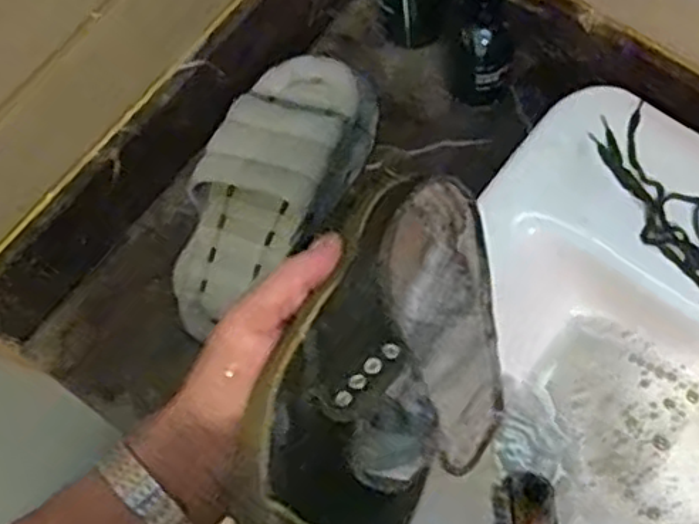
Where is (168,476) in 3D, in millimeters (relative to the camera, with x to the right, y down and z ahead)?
(-93, 113, 440)

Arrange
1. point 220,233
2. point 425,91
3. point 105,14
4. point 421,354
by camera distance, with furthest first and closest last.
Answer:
point 425,91 > point 220,233 > point 105,14 > point 421,354

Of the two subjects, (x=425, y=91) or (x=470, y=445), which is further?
(x=425, y=91)

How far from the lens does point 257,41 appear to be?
0.808 metres

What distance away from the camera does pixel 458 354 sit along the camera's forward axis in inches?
18.29

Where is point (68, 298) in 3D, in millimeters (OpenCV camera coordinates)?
(-264, 35, 809)

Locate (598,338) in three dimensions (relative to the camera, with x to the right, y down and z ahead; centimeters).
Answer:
(21.9, 6.8, 68.9)

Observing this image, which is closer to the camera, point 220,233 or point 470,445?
point 470,445

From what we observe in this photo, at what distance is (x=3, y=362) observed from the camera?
31.20 inches

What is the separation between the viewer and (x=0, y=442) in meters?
0.834

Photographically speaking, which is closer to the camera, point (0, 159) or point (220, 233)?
point (0, 159)

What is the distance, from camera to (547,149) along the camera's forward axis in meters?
0.666

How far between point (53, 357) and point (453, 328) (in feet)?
1.652

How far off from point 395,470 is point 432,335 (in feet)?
0.323

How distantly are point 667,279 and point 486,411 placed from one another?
0.785 feet

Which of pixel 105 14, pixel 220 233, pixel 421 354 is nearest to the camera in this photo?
pixel 421 354

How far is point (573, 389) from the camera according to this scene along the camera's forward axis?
2.232 ft

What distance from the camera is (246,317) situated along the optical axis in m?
0.439

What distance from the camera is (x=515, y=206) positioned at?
25.66 inches

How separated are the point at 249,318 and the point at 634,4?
47.3cm

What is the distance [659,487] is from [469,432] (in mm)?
273

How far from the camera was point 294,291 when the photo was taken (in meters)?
0.448

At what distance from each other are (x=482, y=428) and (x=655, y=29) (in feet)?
1.400
